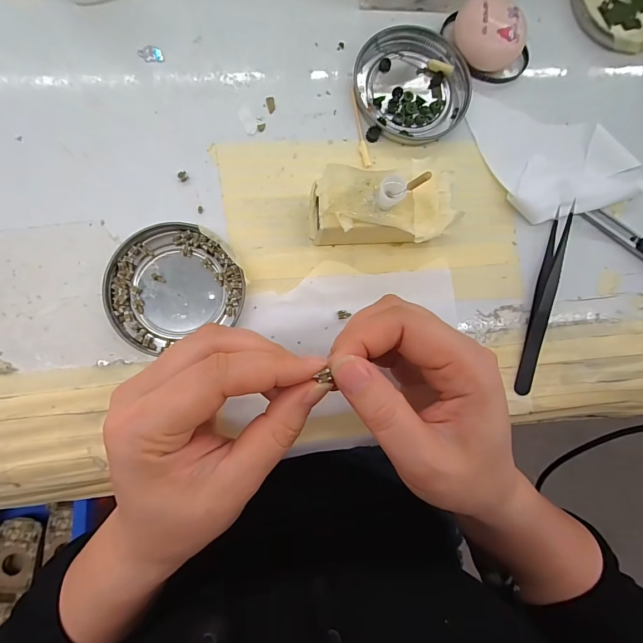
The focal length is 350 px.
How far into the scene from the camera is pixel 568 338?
0.239 m

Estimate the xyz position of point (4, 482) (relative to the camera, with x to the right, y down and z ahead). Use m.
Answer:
(-0.178, 0.090, 0.197)

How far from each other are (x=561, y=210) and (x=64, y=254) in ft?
1.076

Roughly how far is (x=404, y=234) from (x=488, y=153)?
0.344 feet

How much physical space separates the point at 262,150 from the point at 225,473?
0.642ft

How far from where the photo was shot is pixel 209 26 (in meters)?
0.236

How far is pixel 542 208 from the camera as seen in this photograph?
241 millimetres

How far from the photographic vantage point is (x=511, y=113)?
0.831ft

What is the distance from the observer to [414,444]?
0.477 ft

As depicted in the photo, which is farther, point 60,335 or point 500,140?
point 500,140

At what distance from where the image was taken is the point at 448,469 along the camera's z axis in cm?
14.9

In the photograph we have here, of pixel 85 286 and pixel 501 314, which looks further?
pixel 501 314

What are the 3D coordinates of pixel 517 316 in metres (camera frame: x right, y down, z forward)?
(0.134, -0.003, 0.240)

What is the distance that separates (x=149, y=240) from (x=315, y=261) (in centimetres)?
10.3

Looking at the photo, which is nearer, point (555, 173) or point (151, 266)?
point (151, 266)

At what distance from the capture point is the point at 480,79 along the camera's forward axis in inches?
9.85

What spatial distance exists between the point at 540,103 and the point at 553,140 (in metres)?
0.030

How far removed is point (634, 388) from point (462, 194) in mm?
177

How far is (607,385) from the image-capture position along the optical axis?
0.778 feet

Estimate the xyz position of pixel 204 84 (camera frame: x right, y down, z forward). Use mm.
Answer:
(-77, -156, 231)

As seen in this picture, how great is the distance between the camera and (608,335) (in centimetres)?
23.9
